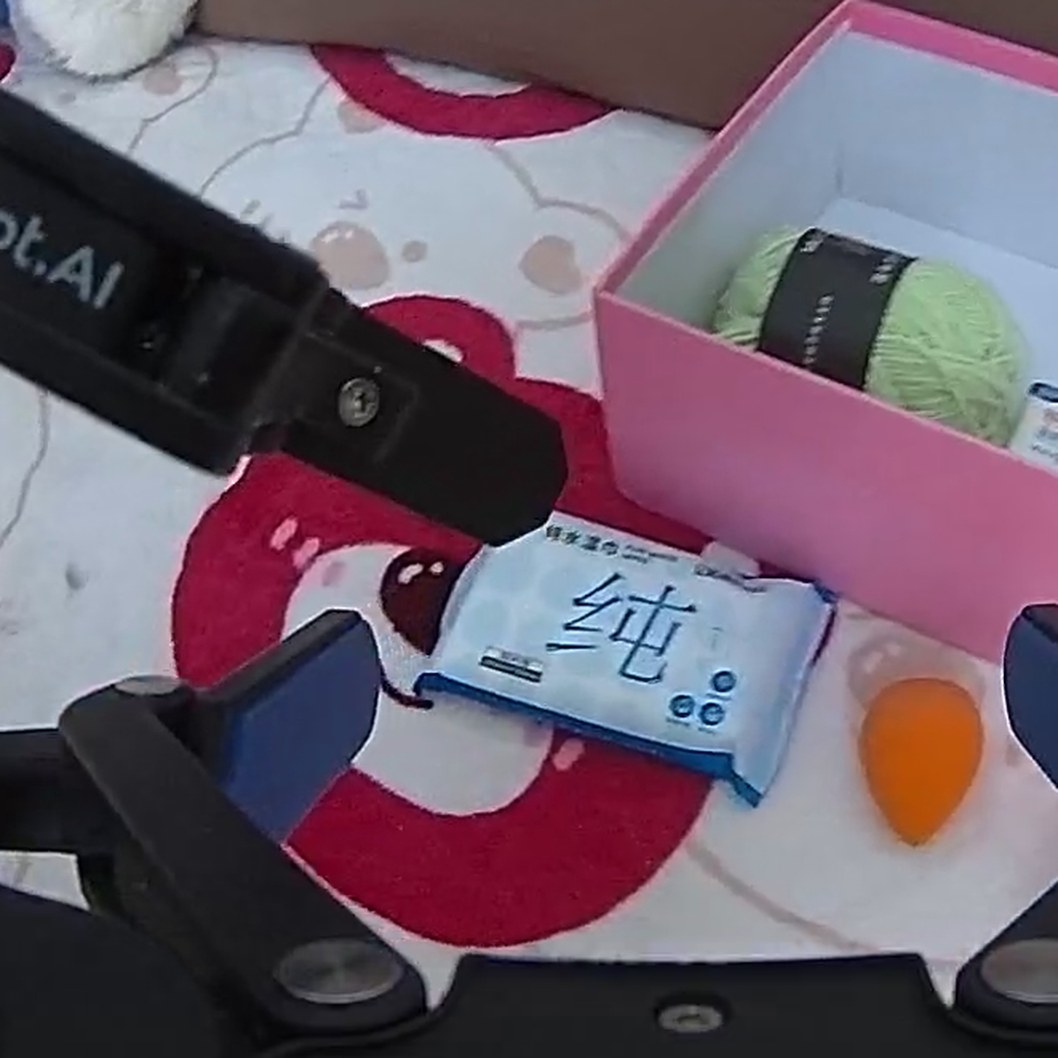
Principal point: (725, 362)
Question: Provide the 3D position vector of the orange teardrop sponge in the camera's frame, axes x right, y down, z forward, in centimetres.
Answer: (7.4, 11.6, 35.7)

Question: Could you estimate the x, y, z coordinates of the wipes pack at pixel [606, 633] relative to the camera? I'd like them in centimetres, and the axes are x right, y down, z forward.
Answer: (-2.8, 9.2, 39.2)

